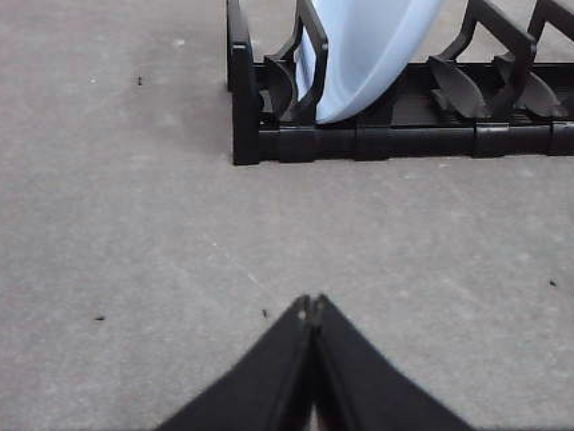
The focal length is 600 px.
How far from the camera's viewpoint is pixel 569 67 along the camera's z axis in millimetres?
493

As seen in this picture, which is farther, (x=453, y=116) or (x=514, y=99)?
(x=453, y=116)

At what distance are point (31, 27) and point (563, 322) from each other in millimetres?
493

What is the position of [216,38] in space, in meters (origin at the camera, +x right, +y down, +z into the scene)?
(-0.064, -0.162, 0.549)

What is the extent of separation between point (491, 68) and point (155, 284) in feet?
1.09

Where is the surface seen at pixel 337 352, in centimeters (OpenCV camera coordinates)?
(0.8, 2.3, 10.2)

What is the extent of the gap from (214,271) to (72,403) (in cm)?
8.9

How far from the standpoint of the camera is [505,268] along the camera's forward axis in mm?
315

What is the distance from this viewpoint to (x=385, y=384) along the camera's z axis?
0.09m

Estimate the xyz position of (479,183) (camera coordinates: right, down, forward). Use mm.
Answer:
(122, -20, 378)

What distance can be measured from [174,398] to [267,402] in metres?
0.17

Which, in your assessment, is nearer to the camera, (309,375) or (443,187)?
(309,375)

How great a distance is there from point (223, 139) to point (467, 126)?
164 mm

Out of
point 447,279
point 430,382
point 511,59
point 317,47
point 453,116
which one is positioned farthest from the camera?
point 511,59

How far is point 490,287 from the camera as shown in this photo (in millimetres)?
304

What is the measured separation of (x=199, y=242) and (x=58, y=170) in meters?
0.11

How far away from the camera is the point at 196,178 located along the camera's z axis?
36.8 centimetres

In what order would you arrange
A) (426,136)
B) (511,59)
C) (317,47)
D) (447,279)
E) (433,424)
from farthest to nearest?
(511,59), (426,136), (317,47), (447,279), (433,424)

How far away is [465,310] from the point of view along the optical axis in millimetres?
290

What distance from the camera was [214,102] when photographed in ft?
1.47

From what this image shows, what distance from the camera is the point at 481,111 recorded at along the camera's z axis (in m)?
0.41

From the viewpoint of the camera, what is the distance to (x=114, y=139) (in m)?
0.40

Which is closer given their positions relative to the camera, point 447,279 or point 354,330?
point 354,330
